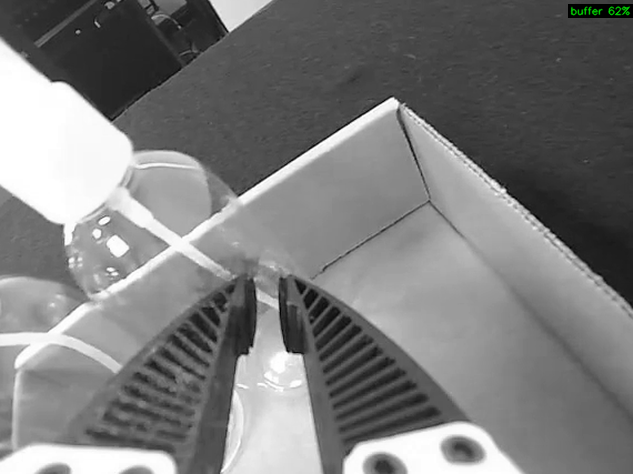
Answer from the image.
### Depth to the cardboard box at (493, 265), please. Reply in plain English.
16.0 centimeters or so.

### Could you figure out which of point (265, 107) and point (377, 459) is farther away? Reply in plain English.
I think point (265, 107).

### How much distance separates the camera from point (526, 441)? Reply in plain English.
Its depth is about 13.6 centimeters.

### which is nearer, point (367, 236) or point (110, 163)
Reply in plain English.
Point (110, 163) is closer.

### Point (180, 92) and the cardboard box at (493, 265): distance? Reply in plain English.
It's about 21.5 centimeters.

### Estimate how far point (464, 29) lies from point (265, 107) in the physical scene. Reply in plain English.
Just about 10.1 centimeters.

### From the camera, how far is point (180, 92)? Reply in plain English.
It's roughly 29.7 centimeters from the lens.

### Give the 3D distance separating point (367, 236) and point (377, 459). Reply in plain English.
My estimate is 11.4 centimeters.

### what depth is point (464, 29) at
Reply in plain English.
That's 22.6 centimeters.

